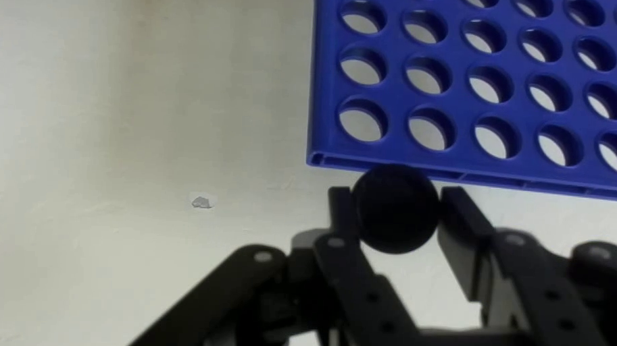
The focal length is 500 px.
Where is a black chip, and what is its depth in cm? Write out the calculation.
Position in the image: (395, 212)
Edges: (389, 164), (405, 252)
Apparent size = √((405 - 389)² + (252 - 164)²) = 89 px
Real size ≈ 3.2 cm
Distance = focal length × real size / apparent size = 500 × 3.2 / 89 = 18.0 cm
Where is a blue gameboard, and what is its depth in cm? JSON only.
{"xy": [512, 40], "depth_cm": 25.3}
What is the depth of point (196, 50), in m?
0.401
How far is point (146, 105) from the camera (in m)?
0.380
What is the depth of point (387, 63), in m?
0.230
